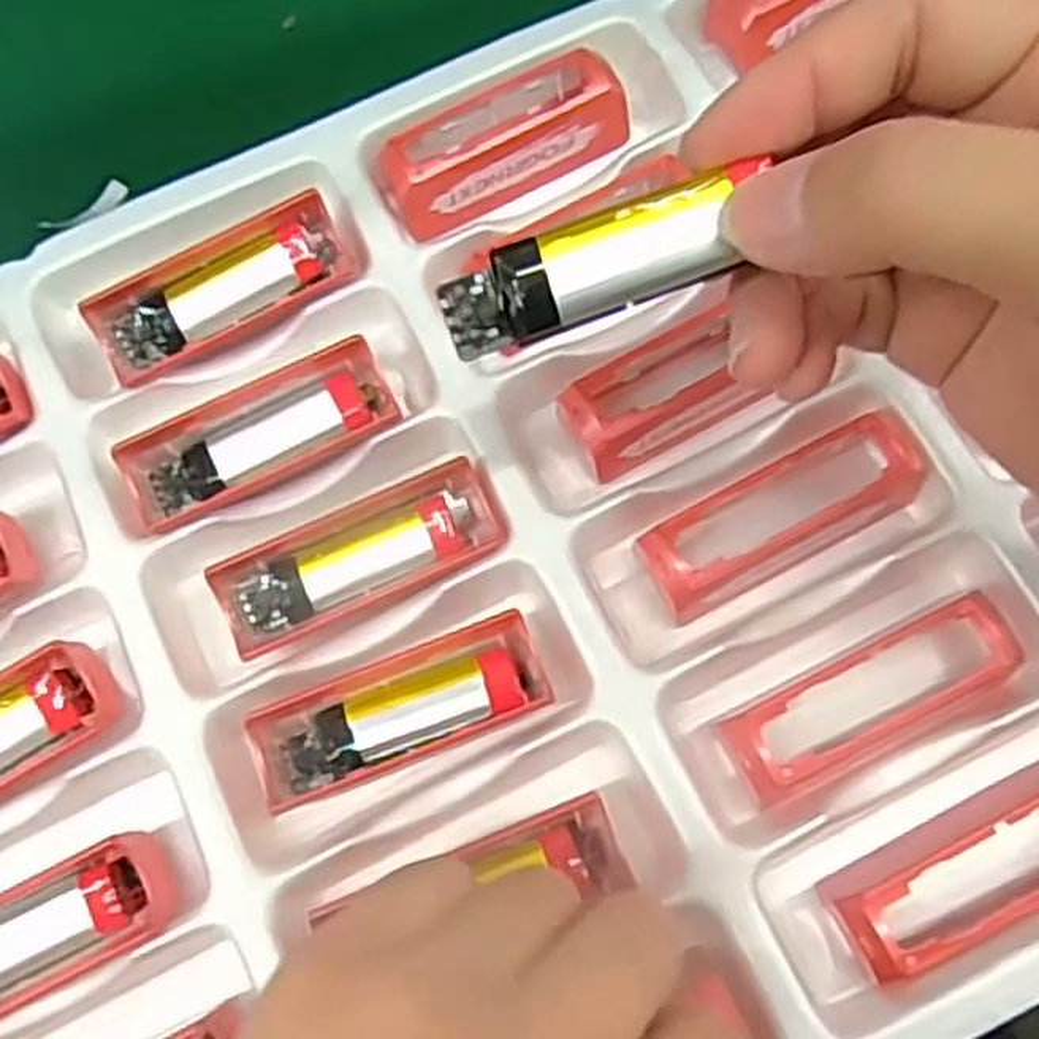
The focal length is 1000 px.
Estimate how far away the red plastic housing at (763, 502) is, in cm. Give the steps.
Endpoints: (652, 583), (920, 441)
Actual size ≈ 8.3 cm
Size in the image = √((920 − 652)² + (583 − 441)²) = 303 px
Depth = focal length × actual size / size in the image = 1000 × 8.3 / 303 = 27.4 cm
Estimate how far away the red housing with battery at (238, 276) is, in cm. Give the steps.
Endpoints: (104, 349), (348, 230)
Actual size ≈ 8.3 cm
Size in the image = √((348 − 104)² + (349 − 230)²) = 271 px
Depth = focal length × actual size / size in the image = 1000 × 8.3 / 271 = 30.6 cm
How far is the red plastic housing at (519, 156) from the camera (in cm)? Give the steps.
Endpoints: (386, 202), (621, 85)
Actual size ≈ 8.4 cm
Size in the image = √((621 − 386)² + (202 − 85)²) = 263 px
Depth = focal length × actual size / size in the image = 1000 × 8.4 / 263 = 31.9 cm
